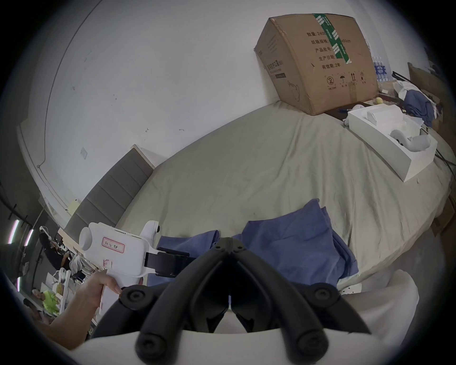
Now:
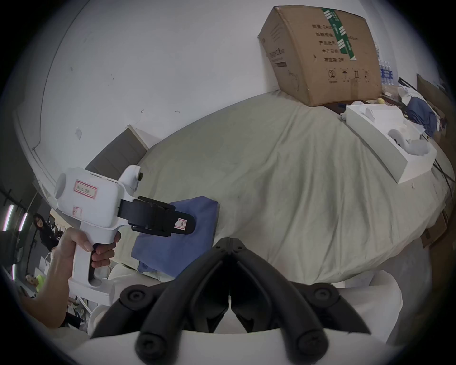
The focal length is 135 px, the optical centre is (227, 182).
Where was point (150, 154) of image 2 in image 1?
[157, 173]
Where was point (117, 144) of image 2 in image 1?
[124, 164]
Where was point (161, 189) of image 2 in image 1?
[173, 208]
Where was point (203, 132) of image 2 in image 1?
[209, 149]
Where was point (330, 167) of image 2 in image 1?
[339, 176]
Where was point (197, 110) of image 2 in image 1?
[201, 127]
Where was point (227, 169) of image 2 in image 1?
[239, 186]
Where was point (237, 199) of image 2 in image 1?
[254, 216]
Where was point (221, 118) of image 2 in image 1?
[226, 134]
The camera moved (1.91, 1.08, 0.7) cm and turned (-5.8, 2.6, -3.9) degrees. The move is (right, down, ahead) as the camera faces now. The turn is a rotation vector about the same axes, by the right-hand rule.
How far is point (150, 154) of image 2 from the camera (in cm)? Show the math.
Match in image 1: (157, 173)
Lens distortion: too large to triangulate
Estimated depth: about 108.6 cm
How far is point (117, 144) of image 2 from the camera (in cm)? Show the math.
Match in image 1: (124, 164)
Lens distortion: too large to triangulate
Estimated depth: about 100.4 cm
